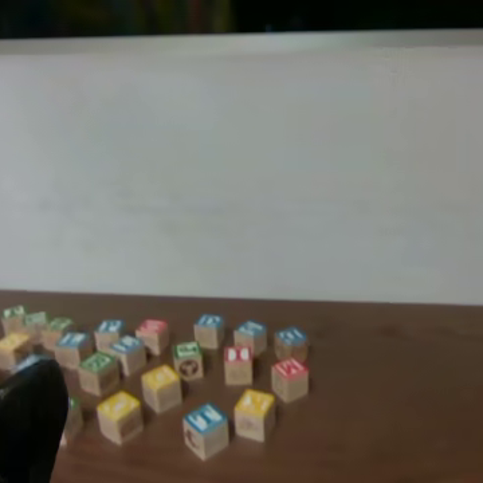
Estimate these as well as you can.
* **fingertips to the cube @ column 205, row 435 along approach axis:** 0.199m.
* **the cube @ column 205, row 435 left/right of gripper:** Left.
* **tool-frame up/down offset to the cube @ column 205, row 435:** 0.240m down.
